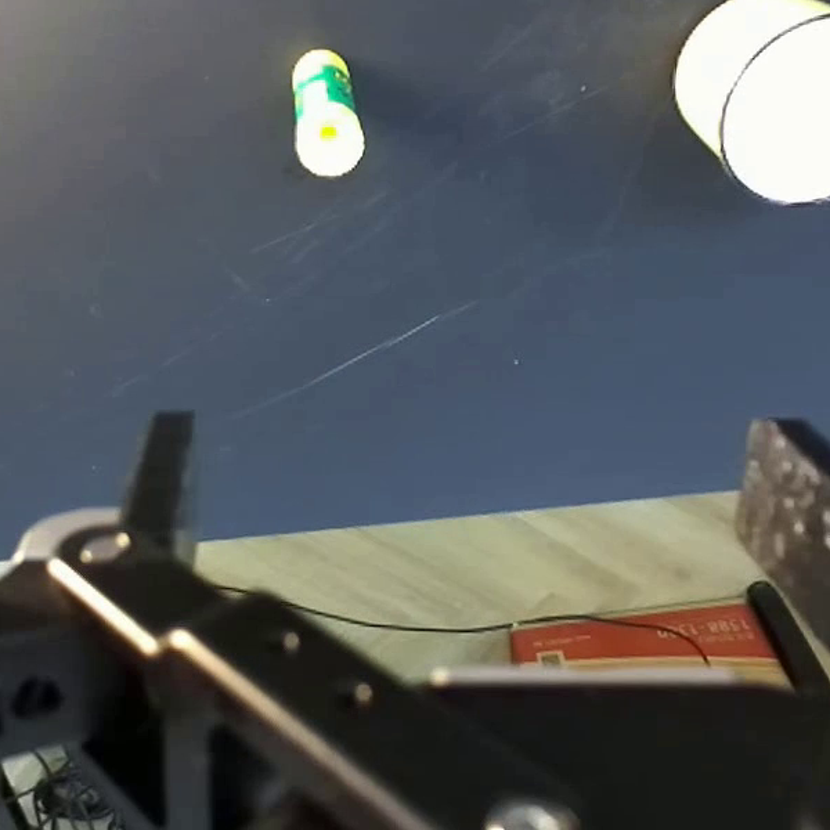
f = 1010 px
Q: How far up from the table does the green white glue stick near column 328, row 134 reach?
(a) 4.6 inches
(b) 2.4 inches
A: a
